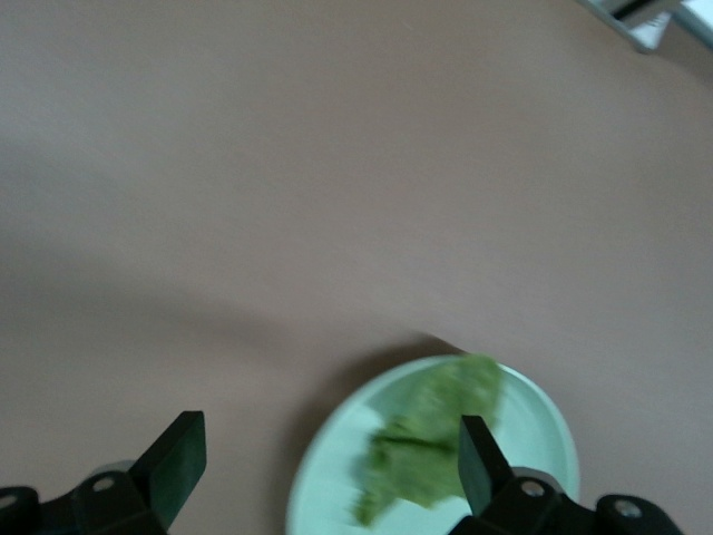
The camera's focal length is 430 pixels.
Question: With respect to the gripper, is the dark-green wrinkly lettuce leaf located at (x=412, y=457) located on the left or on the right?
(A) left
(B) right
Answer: (B) right

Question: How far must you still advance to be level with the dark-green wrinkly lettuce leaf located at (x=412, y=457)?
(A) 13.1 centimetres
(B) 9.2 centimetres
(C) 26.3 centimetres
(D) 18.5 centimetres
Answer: (B) 9.2 centimetres

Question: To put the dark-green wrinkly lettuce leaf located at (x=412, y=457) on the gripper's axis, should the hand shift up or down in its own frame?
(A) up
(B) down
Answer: (B) down

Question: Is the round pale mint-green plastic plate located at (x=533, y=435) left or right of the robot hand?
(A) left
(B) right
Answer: (B) right

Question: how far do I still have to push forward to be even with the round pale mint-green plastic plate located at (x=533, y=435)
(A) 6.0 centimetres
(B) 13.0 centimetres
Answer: (B) 13.0 centimetres

